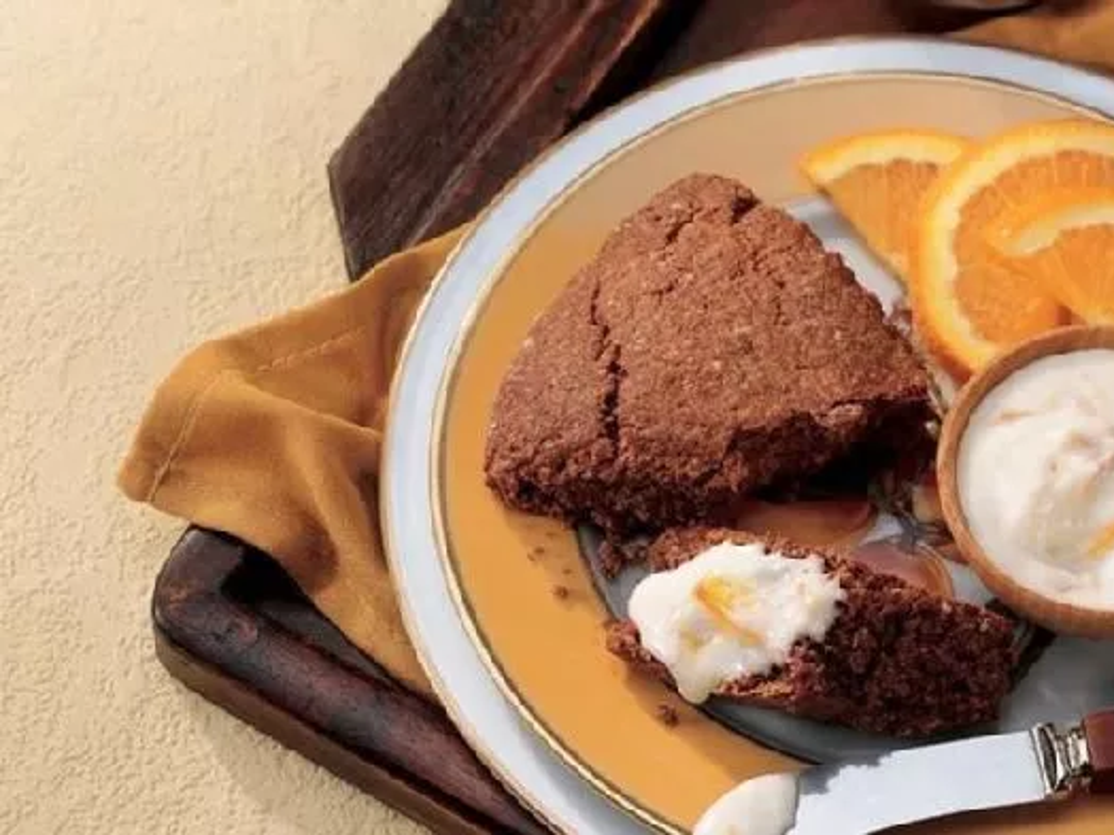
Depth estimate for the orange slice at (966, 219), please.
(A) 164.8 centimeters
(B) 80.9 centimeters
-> B
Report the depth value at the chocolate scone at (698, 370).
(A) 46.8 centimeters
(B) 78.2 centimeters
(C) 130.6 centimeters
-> B
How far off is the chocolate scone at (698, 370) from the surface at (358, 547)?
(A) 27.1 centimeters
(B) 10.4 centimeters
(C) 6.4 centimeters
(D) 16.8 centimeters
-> B
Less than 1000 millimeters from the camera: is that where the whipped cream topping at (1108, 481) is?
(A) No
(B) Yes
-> B
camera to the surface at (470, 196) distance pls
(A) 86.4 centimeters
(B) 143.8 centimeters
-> A
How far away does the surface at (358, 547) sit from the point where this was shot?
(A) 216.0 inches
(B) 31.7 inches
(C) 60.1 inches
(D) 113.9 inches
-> B
